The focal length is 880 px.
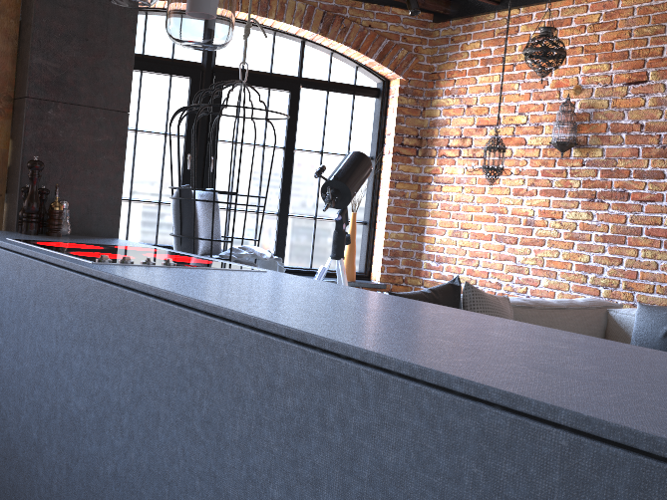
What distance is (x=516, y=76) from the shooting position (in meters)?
6.15

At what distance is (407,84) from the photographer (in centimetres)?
685

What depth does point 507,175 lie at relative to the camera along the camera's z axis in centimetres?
600

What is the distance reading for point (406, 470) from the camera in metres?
1.11

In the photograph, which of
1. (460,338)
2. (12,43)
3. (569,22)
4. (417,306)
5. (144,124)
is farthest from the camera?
(144,124)

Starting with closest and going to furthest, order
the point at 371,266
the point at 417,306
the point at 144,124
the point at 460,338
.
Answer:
1. the point at 460,338
2. the point at 417,306
3. the point at 371,266
4. the point at 144,124

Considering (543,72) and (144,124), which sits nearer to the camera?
(543,72)

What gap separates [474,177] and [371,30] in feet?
4.57

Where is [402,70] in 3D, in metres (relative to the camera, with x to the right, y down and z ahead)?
(0.53, -1.38, 6.79)

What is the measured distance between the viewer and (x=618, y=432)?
0.86 meters

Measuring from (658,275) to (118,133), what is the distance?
10.7 feet

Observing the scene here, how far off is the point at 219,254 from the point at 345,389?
3.81 meters

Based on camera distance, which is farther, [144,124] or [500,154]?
[144,124]

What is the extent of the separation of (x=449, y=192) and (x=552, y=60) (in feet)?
4.15

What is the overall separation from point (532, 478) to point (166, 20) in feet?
6.28

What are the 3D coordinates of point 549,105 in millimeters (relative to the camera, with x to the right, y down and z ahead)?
(1438, -965, 5899)

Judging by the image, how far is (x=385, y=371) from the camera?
3.83 feet

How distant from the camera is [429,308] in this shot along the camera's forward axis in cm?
186

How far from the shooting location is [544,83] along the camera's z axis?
594 centimetres

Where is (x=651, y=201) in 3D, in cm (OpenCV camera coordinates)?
(187, -29, 524)

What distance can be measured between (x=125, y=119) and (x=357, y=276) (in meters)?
3.79

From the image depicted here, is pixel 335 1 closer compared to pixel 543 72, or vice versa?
pixel 543 72

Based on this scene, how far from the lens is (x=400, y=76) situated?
6789 millimetres
